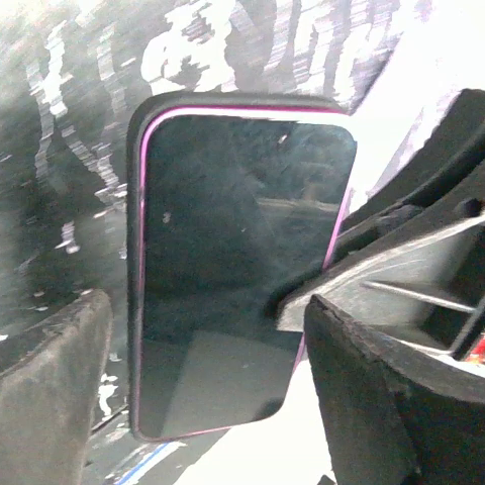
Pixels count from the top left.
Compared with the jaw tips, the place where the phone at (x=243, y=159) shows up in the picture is higher.
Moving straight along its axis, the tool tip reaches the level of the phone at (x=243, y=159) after 0.025 m.
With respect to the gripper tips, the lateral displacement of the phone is 0.012 m to the right.
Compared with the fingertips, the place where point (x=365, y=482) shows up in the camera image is lower.
